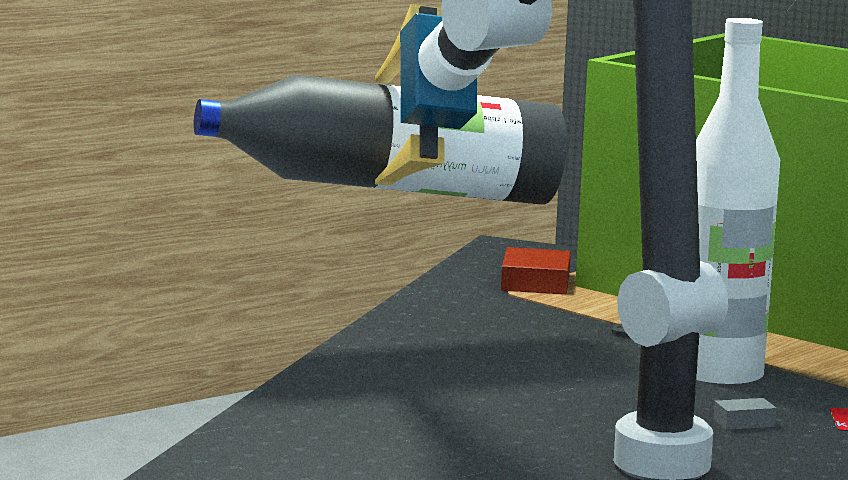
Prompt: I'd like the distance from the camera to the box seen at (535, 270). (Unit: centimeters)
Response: 213 centimeters

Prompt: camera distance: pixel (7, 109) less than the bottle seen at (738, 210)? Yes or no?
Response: no

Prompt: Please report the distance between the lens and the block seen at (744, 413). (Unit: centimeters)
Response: 178 centimeters

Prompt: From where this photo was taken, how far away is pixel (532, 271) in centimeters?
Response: 213 centimeters

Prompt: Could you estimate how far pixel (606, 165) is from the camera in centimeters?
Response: 212 centimeters

